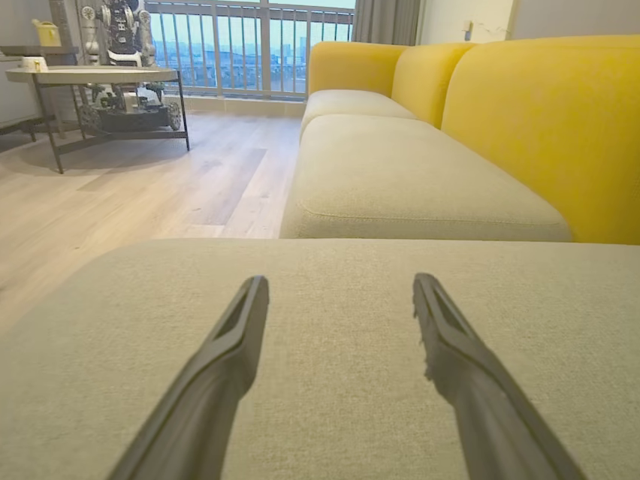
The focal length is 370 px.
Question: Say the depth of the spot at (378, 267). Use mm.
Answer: 407 millimeters.

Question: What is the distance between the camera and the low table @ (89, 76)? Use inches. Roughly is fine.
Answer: 68 inches.

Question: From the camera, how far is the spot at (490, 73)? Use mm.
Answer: 1161 millimeters.

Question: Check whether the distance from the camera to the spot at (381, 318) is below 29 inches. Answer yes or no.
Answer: Yes.

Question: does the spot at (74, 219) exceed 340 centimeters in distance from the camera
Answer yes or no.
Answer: No.

